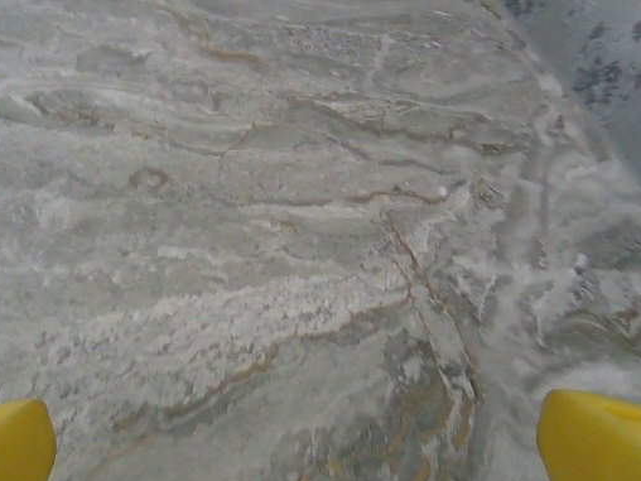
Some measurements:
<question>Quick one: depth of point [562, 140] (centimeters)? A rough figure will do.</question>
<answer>About 26 cm</answer>
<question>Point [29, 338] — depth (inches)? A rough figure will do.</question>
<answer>About 6 in</answer>
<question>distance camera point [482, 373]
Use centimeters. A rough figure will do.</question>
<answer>About 17 cm</answer>
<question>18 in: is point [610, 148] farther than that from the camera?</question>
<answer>No</answer>
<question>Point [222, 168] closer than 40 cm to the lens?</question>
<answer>Yes</answer>
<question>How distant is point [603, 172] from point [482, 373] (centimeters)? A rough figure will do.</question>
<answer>About 14 cm</answer>
